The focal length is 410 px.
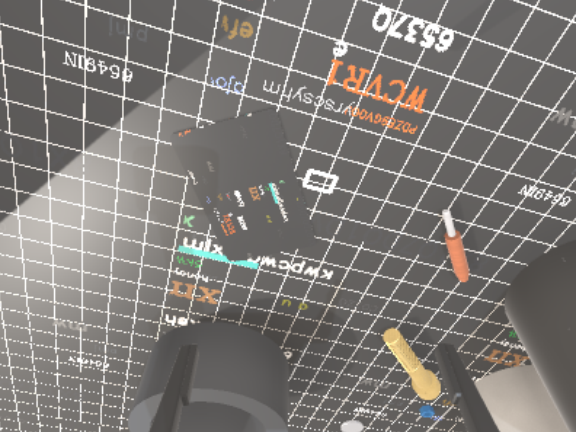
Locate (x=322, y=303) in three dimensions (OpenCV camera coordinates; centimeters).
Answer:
(2.2, 5.7, 26.6)

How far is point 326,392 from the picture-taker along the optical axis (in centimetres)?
32.8

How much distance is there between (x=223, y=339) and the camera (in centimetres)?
26.9

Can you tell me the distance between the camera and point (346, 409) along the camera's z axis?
1.127 feet

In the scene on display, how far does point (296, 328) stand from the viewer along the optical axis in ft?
0.92

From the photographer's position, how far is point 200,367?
0.825 ft

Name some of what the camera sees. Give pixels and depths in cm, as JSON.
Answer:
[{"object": "plug", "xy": [456, 248], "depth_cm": 22.6}, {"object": "coin", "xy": [351, 426], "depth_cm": 35.6}, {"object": "nut", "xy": [426, 410], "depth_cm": 33.4}, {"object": "card", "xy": [246, 185], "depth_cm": 21.2}, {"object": "bolt", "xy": [413, 367], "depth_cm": 28.2}]

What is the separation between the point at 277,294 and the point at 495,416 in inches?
7.11

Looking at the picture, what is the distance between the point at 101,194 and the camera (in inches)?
8.57

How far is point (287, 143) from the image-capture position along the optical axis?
19.8 cm

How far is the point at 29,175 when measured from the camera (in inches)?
8.31

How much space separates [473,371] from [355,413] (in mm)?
103

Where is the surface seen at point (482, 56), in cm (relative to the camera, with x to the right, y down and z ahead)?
(8.3, -6.8, 17.3)
